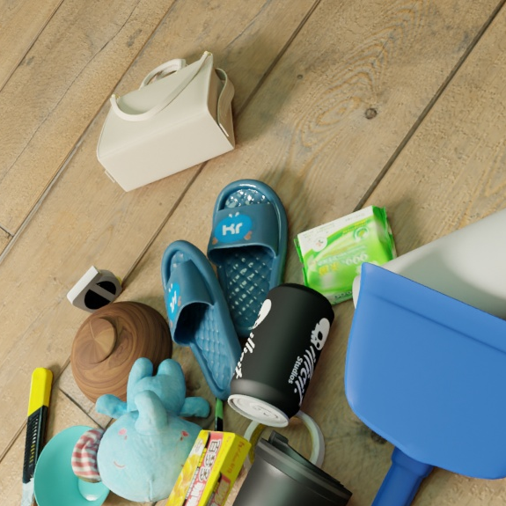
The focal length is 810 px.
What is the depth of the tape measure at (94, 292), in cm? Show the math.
Opposite edges: (111, 272), (78, 308)
Physical size across the view ≈ 6.6 cm
Size in the image = √((111 - 78)² + (308 - 272)²) = 49 px
Distance from the camera = focal length × physical size / size in the image = 810 × 6.6 / 49 = 109.1 cm
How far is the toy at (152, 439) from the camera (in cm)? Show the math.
Opposite edges: (176, 360), (111, 492)
Physical size across the view ≈ 17.0 cm
Size in the image = √((176 - 111)² + (492 - 360)²) = 147 px
Distance from the camera = focal length × physical size / size in the image = 810 × 17.0 / 147 = 93.7 cm
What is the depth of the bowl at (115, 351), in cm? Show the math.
Opposite edges: (70, 351), (171, 351)
Physical size across the view ≈ 13.0 cm
Size in the image = 171 - 70 = 101 px
Distance from the camera = focal length × physical size / size in the image = 810 × 13.0 / 101 = 104.3 cm
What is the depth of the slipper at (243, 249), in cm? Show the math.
Opposite edges: (261, 181), (239, 338)
Physical size across the view ≈ 19.5 cm
Size in the image = √((261 - 239)² + (338 - 181)²) = 159 px
Distance from the camera = focal length × physical size / size in the image = 810 × 19.5 / 159 = 99.3 cm
